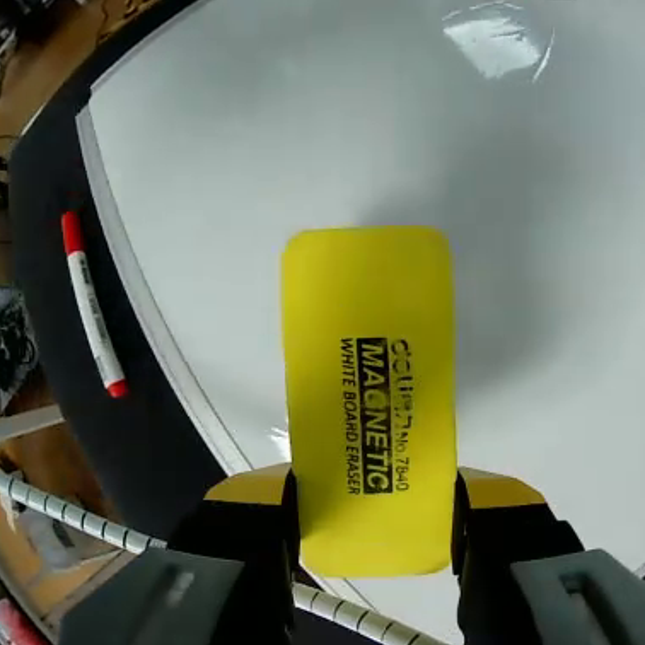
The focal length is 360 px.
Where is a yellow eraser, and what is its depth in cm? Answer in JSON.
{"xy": [369, 290], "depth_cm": 9.0}
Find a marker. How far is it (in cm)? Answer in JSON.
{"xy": [91, 316], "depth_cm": 18.4}
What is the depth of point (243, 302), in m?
0.183
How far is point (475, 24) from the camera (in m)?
0.175
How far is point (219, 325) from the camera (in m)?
0.183
